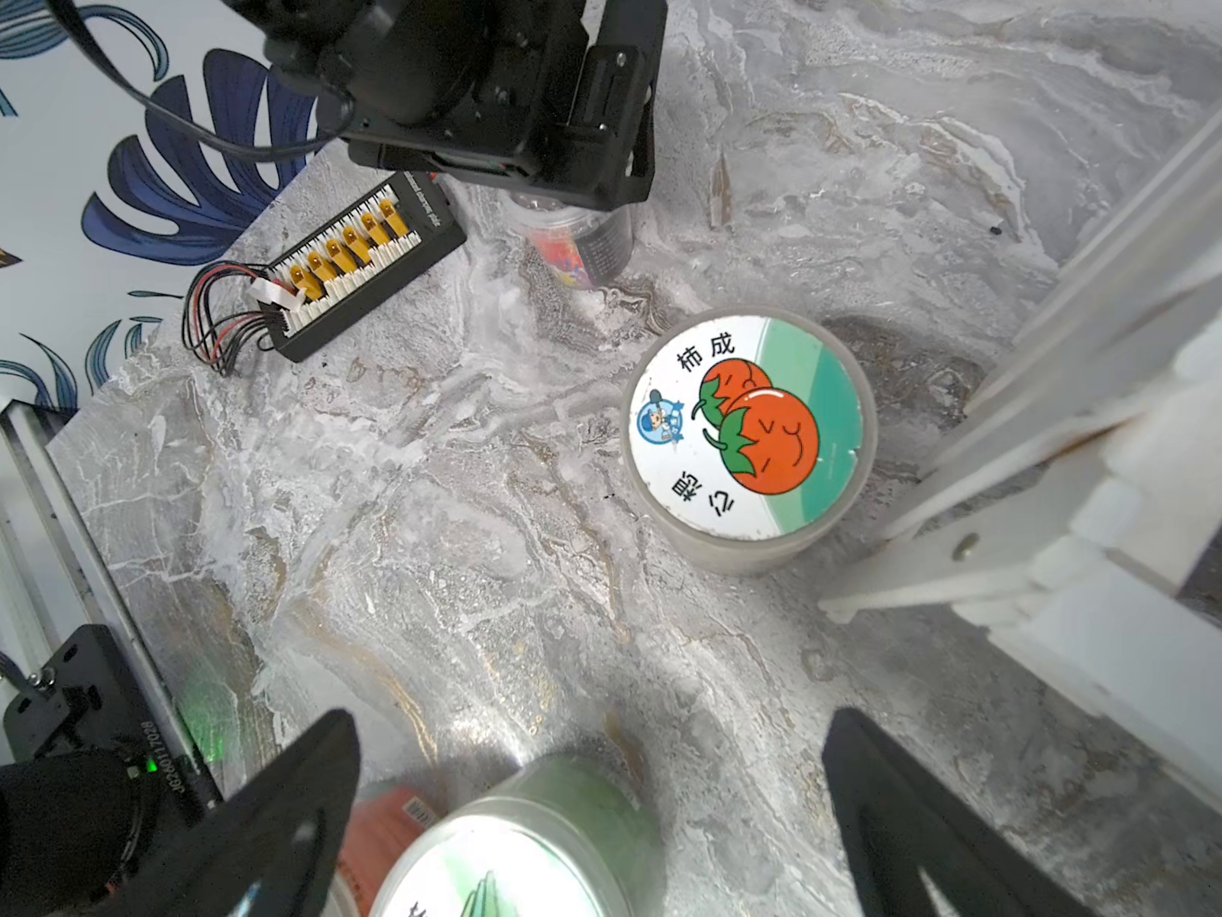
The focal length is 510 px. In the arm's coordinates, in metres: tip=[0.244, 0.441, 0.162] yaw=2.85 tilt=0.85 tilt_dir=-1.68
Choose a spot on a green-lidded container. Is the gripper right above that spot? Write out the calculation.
Green-lidded container: pixel (522, 841)
Where the gripper would land: (667, 694)
Error right in the picture ≈ -0.036 m
Error up in the picture ≈ -0.033 m
Picture right, in the arm's axes = (cos(yaw), sin(yaw)) = (cos(2.85), sin(2.85)) = (-0.958, 0.287)
Picture up, in the arm's axes = (-sin(yaw), cos(yaw)) = (-0.287, -0.958)
Move = error right · picture right + error up · picture up = -0.036 · (-0.958, 0.287) + (-0.033) · (-0.287, -0.958) = (0.044, 0.021) m
Goal = tip + move = (0.244, 0.441) + (0.044, 0.021) = (0.288, 0.462) m
Length of the move = √(0.044² + 0.021²) = 0.049 m
Lined up (within 0.02 m)? 0.049 ≥ 0.02, so no
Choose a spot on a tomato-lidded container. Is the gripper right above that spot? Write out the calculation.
Tomato-lidded container: pixel (748, 429)
Where the gripper would land: (667, 694)
Error right in the picture ≈ 0.038 m
Error up in the picture ≈ 0.082 m
Picture right, in the arm's axes = (cos(yaw), sin(yaw)) = (cos(2.85), sin(2.85)) = (-0.958, 0.287)
Picture up, in the arm's axes = (-sin(yaw), cos(yaw)) = (-0.287, -0.958)
Move = error right · picture right + error up · picture up = 0.038 · (-0.958, 0.287) + 0.082 · (-0.287, -0.958) = (-0.060, -0.068) m
Goal = tip + move = (0.244, 0.441) + (-0.060, -0.068) = (0.184, 0.373) m
Length of the move = √((-0.060)² + (-0.068)²) = 0.091 m
Lined up (within 0.02 m)? 0.091 ≥ 0.02, so no
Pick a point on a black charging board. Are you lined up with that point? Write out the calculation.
Black charging board: pixel (355, 262)
Where the gripper would land: (667, 694)
Error right in the picture ≈ -0.191 m
Error up in the picture ≈ 0.238 m
Picture right, in the arm's axes = (cos(yaw), sin(yaw)) = (cos(2.85), sin(2.85)) = (-0.958, 0.287)
Picture up, in the arm's axes = (-sin(yaw), cos(yaw)) = (-0.287, -0.958)
Move = error right · picture right + error up · picture up = -0.191 · (-0.958, 0.287) + 0.238 · (-0.287, -0.958) = (0.115, -0.283) m
Goal = tip + move = (0.244, 0.441) + (0.115, -0.283) = (0.359, 0.158) m
Length of the move = √(0.115² + (-0.283)²) = 0.305 m
Lined up (within 0.02 m)? 0.305 ≥ 0.02, so no
